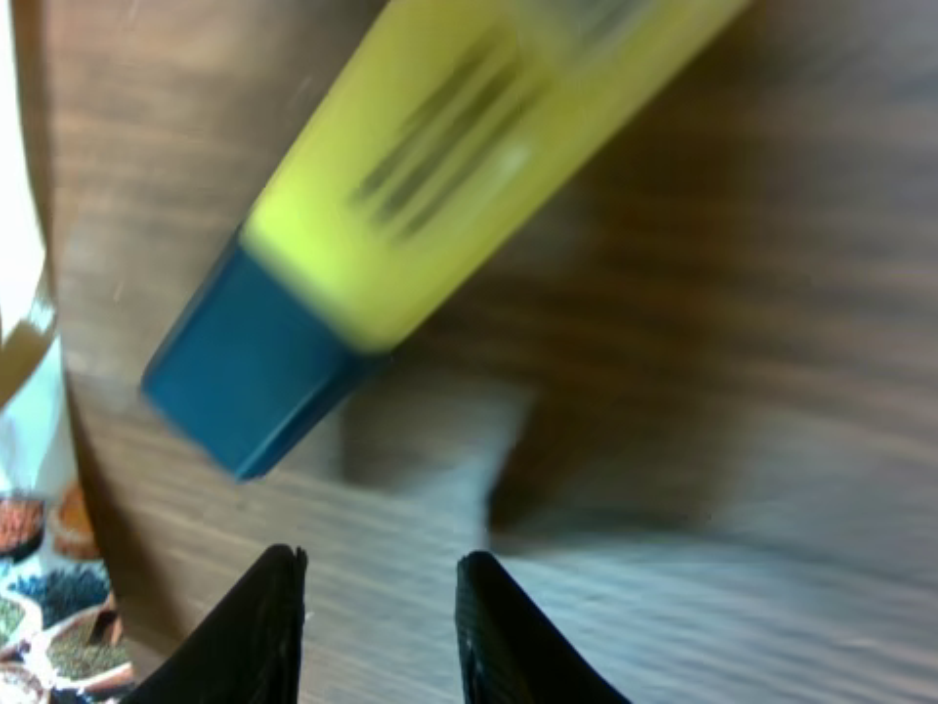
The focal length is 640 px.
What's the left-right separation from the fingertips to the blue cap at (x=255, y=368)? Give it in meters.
Maybe 0.017 meters left.
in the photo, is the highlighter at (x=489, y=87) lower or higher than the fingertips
The highlighter at (x=489, y=87) is higher in the photo.
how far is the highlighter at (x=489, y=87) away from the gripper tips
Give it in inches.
Estimated at 2.8 inches.
